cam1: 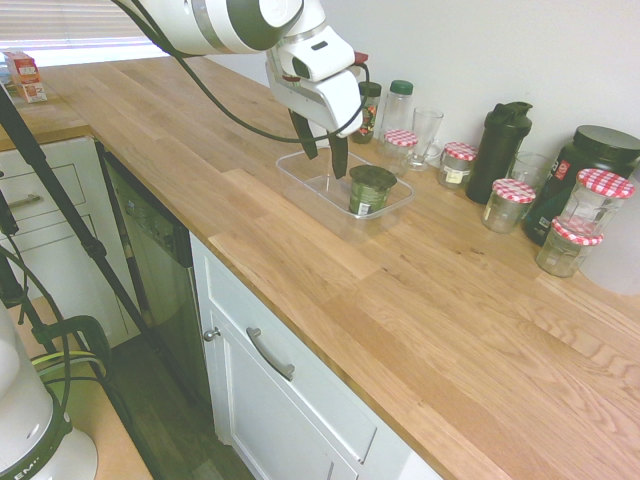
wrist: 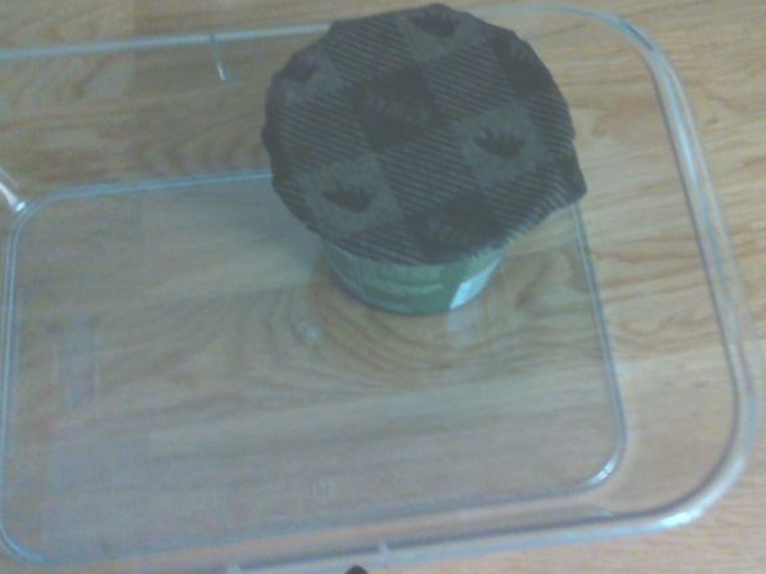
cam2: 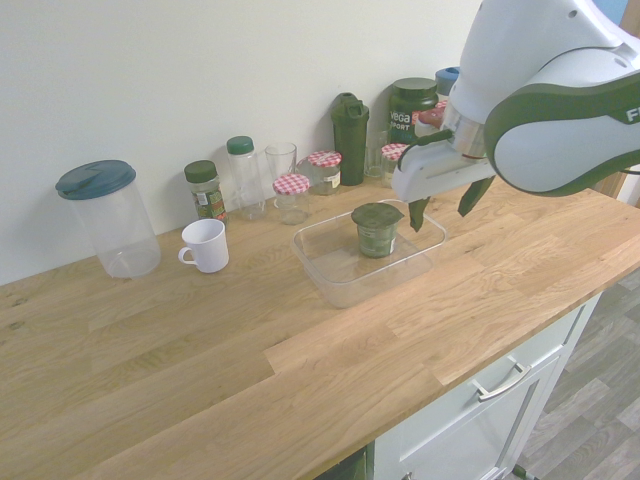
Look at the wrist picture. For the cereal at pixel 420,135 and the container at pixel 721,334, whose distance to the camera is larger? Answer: the container
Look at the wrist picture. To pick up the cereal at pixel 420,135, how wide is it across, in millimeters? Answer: approximately 92 mm
